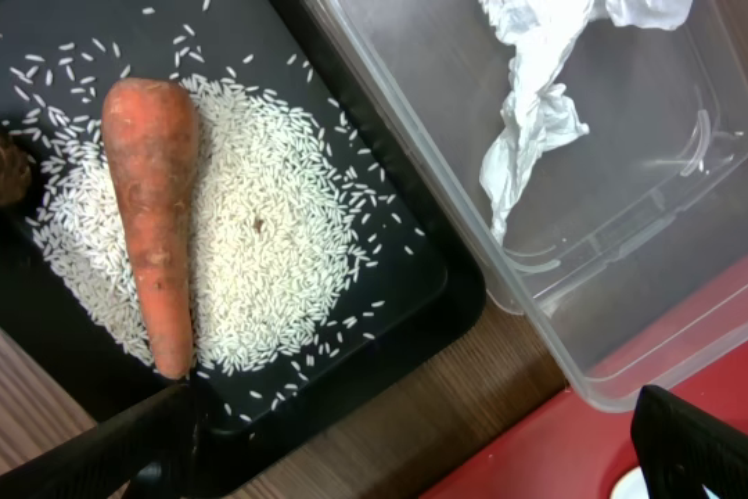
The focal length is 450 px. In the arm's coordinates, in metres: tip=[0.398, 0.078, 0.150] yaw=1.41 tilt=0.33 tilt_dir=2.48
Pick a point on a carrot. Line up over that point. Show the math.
Carrot: at (148, 115)
Going straight down, the gripper lands at: (371, 262)
Offset right in the image ≈ -0.094 m
Offset up in the image ≈ 0.072 m
Image right, in the arm's axes = (cos(yaw), sin(yaw)) = (cos(1.41), sin(1.41)) = (0.160, 0.987)
Image up, in the arm's axes = (-sin(yaw), cos(yaw)) = (-0.987, 0.160)
Move = offset right × image right + offset up × image up = -0.094 × (0.160, 0.987) + 0.072 × (-0.987, 0.160) = (-0.086, -0.081) m
Target = tip + move = (0.398, 0.078) + (-0.086, -0.081) = (0.312, -0.003) m
Distance to move = √((-0.086)² + (-0.081)²) = 0.118 m
Lined up to begin with (within 0.02 m)? 0.118 ≥ 0.02, so no
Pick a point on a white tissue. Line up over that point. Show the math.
White tissue: at (539, 25)
Going straight down, the gripper lands at: (371, 262)
Offset right in the image ≈ 0.075 m
Offset up in the image ≈ 0.117 m
Image right, in the arm's axes = (cos(yaw), sin(yaw)) = (cos(1.41), sin(1.41)) = (0.160, 0.987)
Image up, in the arm's axes = (-sin(yaw), cos(yaw)) = (-0.987, 0.160)
Move = offset right × image right + offset up × image up = 0.075 × (0.160, 0.987) + 0.117 × (-0.987, 0.160) = (-0.103, 0.093) m
Target = tip + move = (0.398, 0.078) + (-0.103, 0.093) = (0.295, 0.171) m
Distance to move = √((-0.103)² + 0.093²) = 0.139 m
Lined up to begin with (within 0.02 m)? 0.139 ≥ 0.02, so no
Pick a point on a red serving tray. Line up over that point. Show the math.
Red serving tray: at (561, 456)
Going straight down, the gripper lands at: (371, 262)
Offset right in the image ≈ 0.123 m
Offset up in the image ≈ -0.133 m
Image right, in the arm's axes = (cos(yaw), sin(yaw)) = (cos(1.41), sin(1.41)) = (0.160, 0.987)
Image up, in the arm's axes = (-sin(yaw), cos(yaw)) = (-0.987, 0.160)
Move = offset right × image right + offset up × image up = 0.123 × (0.160, 0.987) + (-0.133) × (-0.987, 0.160) = (0.151, 0.100) m
Target = tip + move = (0.398, 0.078) + (0.151, 0.100) = (0.549, 0.178) m
Distance to move = √(0.151² + 0.100²) = 0.181 m
Lined up to begin with (within 0.02 m)? 0.181 ≥ 0.02, so no
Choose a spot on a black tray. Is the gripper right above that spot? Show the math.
Black tray: at (22, 297)
Going straight down, the gripper lands at: (371, 262)
Offset right in the image ≈ -0.169 m
Offset up in the image ≈ -0.011 m
Image right, in the arm's axes = (cos(yaw), sin(yaw)) = (cos(1.41), sin(1.41)) = (0.160, 0.987)
Image up, in the arm's axes = (-sin(yaw), cos(yaw)) = (-0.987, 0.160)
Move = offset right × image right + offset up × image up = -0.169 × (0.160, 0.987) + (-0.011) × (-0.987, 0.160) = (-0.016, -0.169) m
Target = tip + move = (0.398, 0.078) + (-0.016, -0.169) = (0.382, -0.091) m
Distance to move = √((-0.016)² + (-0.169)²) = 0.170 m
Lined up (within 0.02 m)? 0.170 ≥ 0.02, so no
